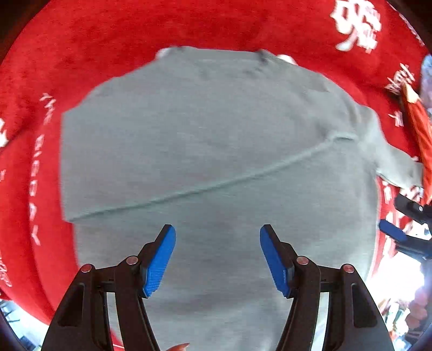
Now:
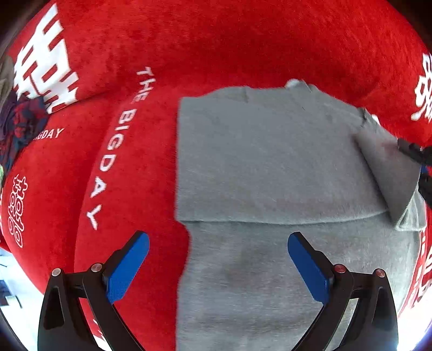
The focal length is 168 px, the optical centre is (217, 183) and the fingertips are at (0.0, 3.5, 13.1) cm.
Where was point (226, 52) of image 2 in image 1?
[92, 54]
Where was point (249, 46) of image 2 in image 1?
[107, 40]
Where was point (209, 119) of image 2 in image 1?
[81, 125]
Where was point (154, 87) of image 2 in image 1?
[54, 106]
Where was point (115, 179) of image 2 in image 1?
[39, 200]
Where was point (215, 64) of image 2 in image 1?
[89, 68]
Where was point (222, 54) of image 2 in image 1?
[90, 57]
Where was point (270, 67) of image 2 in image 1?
[135, 48]
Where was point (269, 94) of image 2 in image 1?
[136, 75]
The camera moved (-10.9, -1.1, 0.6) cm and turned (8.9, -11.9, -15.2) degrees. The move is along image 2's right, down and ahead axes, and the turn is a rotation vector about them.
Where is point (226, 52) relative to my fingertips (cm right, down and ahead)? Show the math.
Match in image 1: (92, 54)
Lens distortion: too large to triangulate
Depth ≈ 18.7 cm
Right of the camera ≈ 1.3 cm
Down from the camera ≈ -18.8 cm
Offset = (right, down, depth) − fingertips = (1.3, -18.8, 18.7) − (0.0, 3.5, 13.1) = (1.3, -22.3, 5.6) cm
Between the fingers? no
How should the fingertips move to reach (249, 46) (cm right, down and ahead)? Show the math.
Match in image 1: (107, 40)
Lens distortion: too large to triangulate
Depth ≈ 17.1 cm
Right of the camera ≈ 4.4 cm
Down from the camera ≈ -18.9 cm
Offset = (right, down, depth) − fingertips = (4.4, -18.9, 17.1) − (0.0, 3.5, 13.1) = (4.4, -22.4, 4.0) cm
Between the fingers? no
